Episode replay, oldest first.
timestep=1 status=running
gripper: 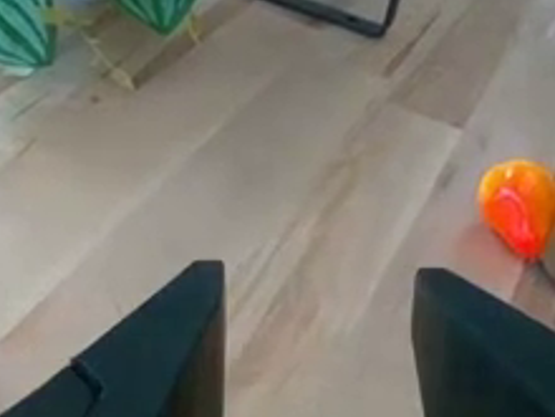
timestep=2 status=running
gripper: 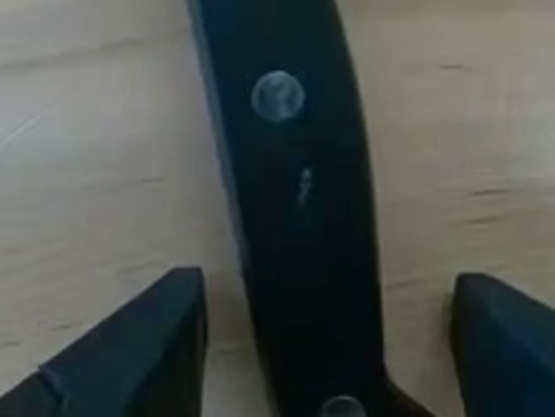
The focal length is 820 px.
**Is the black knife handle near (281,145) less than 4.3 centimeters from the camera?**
no

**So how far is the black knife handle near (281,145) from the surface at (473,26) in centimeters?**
3

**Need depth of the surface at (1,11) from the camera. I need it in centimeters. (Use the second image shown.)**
9

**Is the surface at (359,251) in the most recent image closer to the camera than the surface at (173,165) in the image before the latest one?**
yes

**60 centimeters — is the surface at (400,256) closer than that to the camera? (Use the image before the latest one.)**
yes

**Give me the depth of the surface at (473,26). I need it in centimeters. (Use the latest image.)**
10

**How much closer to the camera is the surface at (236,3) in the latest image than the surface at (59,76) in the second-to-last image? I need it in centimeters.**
27

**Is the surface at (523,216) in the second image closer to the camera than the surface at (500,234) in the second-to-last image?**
yes

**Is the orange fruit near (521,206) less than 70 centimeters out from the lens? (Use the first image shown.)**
yes

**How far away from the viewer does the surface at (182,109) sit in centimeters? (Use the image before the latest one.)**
36

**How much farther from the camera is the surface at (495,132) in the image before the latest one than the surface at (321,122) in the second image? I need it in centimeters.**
29

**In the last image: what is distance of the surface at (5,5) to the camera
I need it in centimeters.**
9

